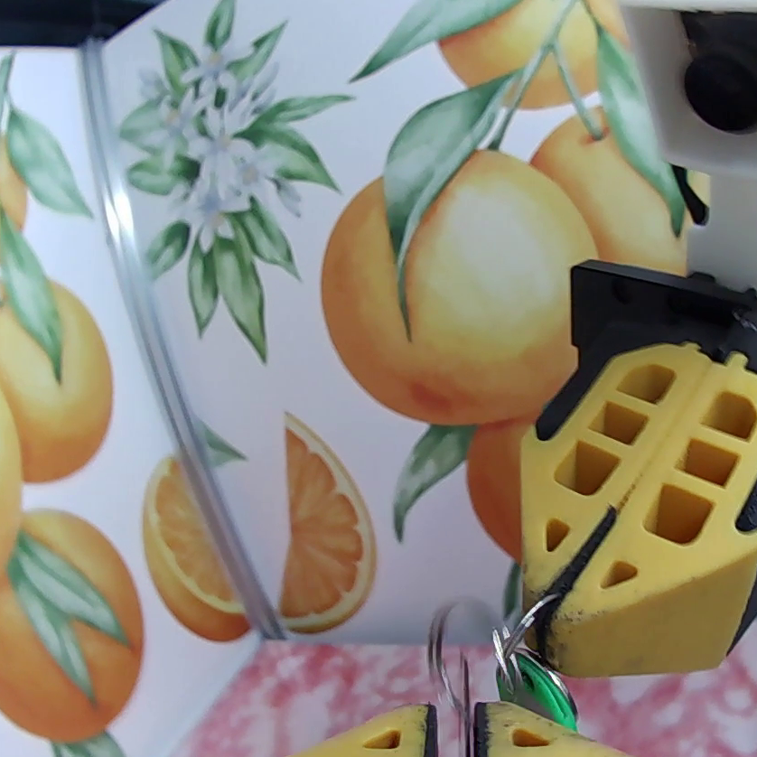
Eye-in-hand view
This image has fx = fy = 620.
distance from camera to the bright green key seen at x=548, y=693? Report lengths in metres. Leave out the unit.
0.097
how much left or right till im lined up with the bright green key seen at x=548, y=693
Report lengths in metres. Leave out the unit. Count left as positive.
-0.022
